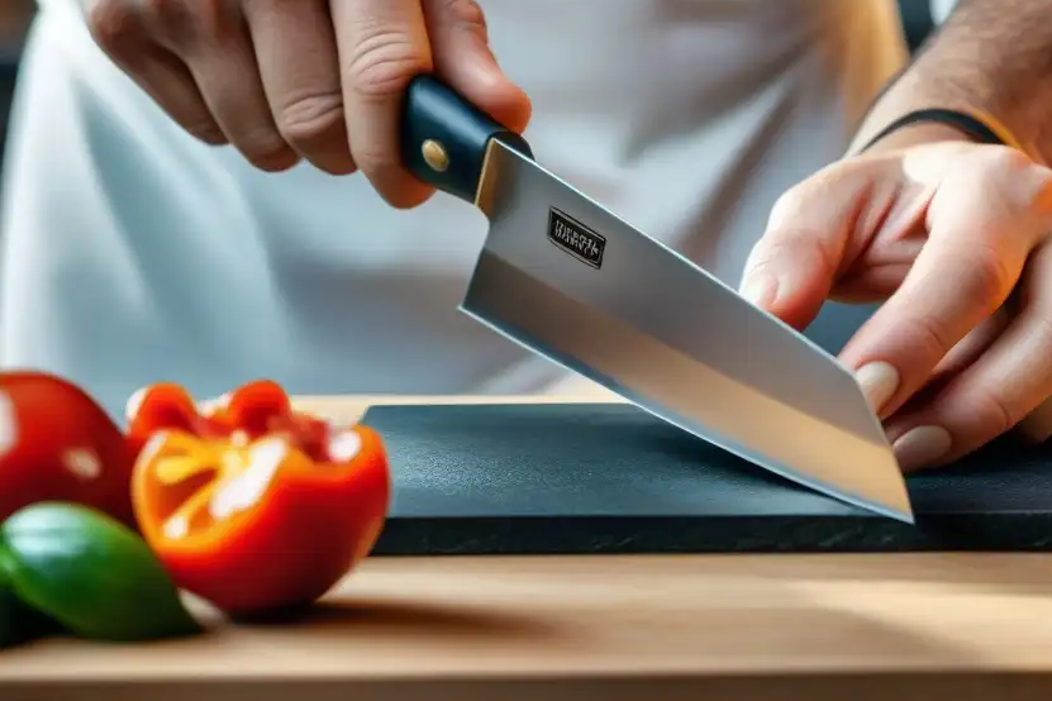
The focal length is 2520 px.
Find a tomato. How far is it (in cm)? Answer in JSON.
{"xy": [255, 495], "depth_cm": 66.0}
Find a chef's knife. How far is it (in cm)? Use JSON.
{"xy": [646, 314], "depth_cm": 77.2}
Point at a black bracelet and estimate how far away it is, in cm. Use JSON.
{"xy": [948, 120], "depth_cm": 91.5}
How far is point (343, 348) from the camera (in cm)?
103.1
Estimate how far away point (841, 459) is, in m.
0.744
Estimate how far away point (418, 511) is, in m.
0.738
